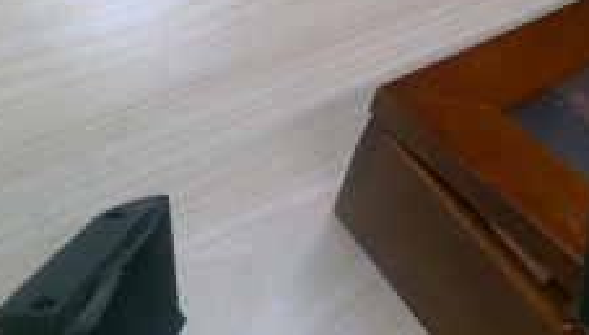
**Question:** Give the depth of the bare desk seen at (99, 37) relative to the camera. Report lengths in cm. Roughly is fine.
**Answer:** 23

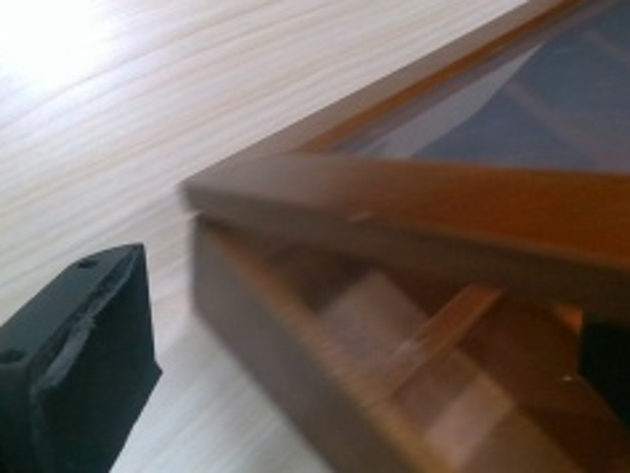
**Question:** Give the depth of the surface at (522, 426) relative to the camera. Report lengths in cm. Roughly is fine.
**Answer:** 19

